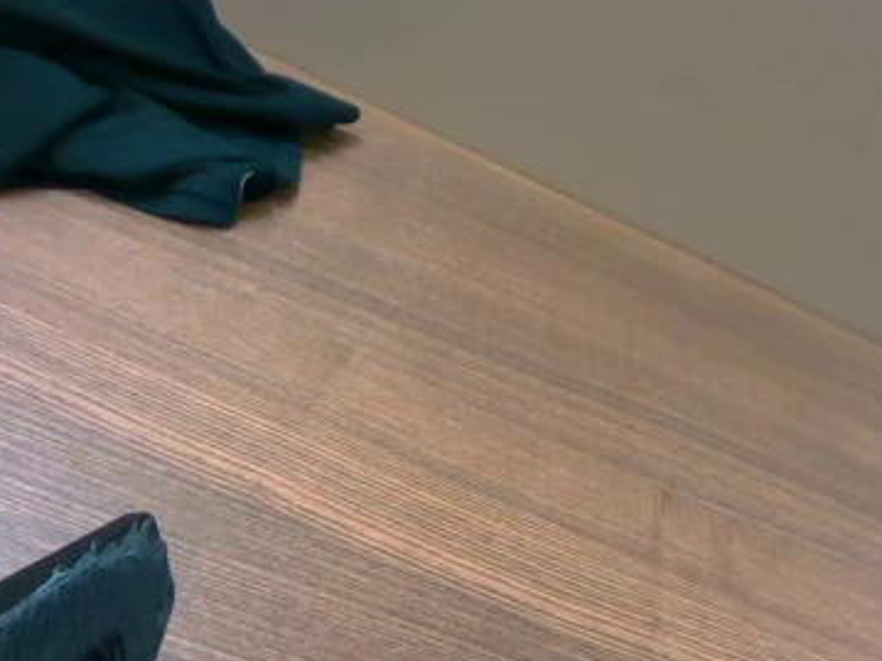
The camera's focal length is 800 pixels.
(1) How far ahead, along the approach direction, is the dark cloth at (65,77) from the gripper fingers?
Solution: 32.4 cm
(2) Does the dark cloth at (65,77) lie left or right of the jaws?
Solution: left
